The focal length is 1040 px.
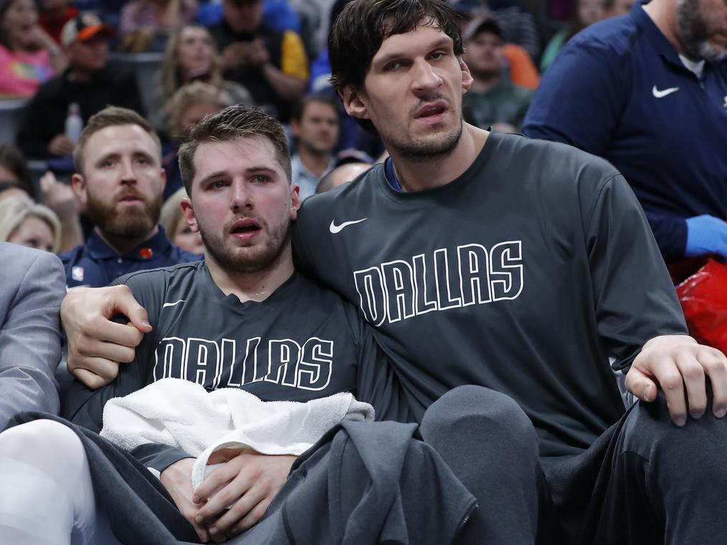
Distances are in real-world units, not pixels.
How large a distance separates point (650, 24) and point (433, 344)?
53.6 inches

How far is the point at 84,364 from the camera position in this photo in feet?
7.64

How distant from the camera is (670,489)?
1690 millimetres

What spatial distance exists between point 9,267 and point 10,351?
24 cm

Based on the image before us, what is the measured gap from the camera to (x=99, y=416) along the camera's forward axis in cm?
227

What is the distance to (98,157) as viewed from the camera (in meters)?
3.58

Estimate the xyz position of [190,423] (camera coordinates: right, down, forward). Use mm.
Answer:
(-361, 314, 2169)

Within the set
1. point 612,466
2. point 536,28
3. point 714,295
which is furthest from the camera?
point 536,28

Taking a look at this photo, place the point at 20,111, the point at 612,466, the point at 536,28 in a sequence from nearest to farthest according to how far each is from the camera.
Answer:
1. the point at 612,466
2. the point at 20,111
3. the point at 536,28

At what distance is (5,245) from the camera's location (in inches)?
100.0

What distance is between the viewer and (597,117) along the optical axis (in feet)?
9.52

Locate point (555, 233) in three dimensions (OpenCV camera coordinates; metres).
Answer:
(0.41, -0.08, 2.23)

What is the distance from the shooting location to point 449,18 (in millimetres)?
2434

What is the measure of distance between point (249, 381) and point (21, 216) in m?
2.15

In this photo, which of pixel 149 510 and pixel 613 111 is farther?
pixel 613 111

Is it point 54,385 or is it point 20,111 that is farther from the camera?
point 20,111

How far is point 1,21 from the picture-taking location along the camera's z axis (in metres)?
6.40

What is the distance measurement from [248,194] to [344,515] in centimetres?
98

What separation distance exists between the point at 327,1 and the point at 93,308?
5.70 metres

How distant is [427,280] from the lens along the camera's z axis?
2.30 m

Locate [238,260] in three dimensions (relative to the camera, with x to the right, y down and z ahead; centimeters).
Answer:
(-29, -3, 241)

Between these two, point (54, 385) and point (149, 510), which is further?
point (54, 385)

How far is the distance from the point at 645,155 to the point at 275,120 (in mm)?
1092
